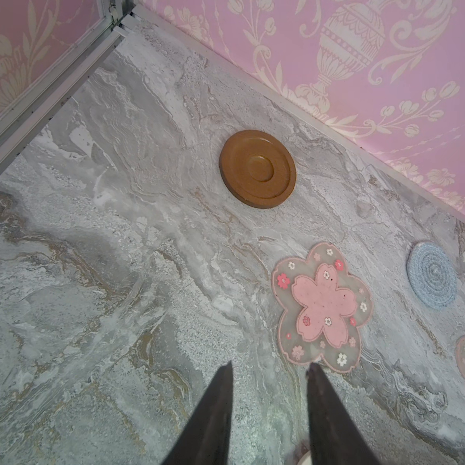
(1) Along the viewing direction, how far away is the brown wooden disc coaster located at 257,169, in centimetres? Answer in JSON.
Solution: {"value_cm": 36.4}
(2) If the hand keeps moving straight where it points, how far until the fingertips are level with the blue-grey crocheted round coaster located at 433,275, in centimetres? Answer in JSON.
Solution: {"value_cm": 28.8}
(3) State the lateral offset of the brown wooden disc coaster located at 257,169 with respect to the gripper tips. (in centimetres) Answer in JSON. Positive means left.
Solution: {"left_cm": 1.4}
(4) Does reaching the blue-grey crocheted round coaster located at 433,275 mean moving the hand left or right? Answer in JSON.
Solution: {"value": "right"}
